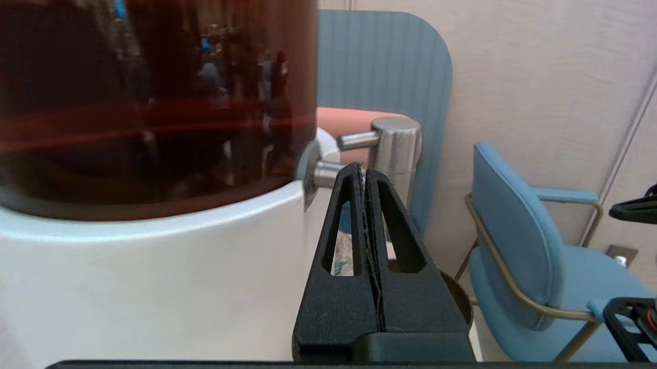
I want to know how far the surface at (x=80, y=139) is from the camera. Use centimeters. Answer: 13.6
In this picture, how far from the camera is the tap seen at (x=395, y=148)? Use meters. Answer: 0.180
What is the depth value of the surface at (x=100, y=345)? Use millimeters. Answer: 172
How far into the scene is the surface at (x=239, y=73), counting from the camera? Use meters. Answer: 0.146
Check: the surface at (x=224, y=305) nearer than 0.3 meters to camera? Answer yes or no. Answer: Yes
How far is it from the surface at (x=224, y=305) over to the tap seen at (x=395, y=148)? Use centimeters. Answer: 12.2
